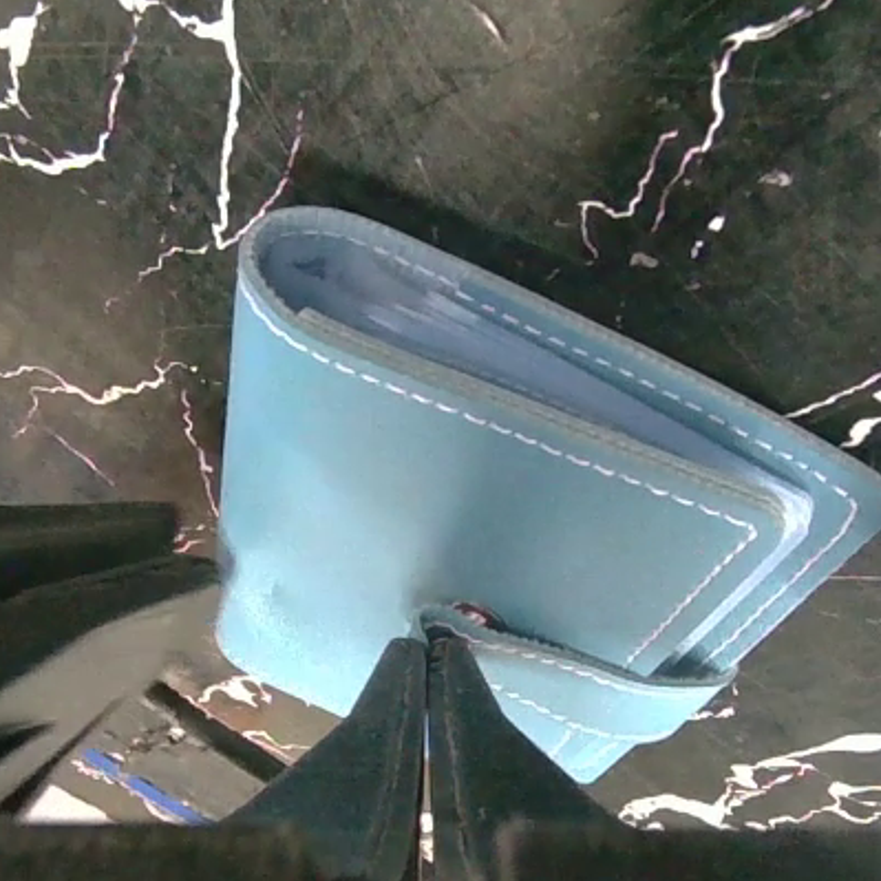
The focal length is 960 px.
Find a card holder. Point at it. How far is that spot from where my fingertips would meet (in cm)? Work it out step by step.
Where the fingertips would meet: pixel (429, 651), depth: about 14.9 cm
Card holder: pixel (506, 484), depth: about 12.7 cm
Ahead = object depth - fingertip depth = 12.7 - 14.9 = -2.2 cm
Right of the fingertips: about 1.1 cm
Down from the fingertips: about -2.5 cm
Straight-line distance = sqrt(ahead^2 + right^2 + down^2) = sqrt((-2.2)^2 + 1.1^2 + (-2.5)^2) = 3.5 cm
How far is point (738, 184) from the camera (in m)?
0.10
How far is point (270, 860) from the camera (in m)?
0.03
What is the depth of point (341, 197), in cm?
11.3
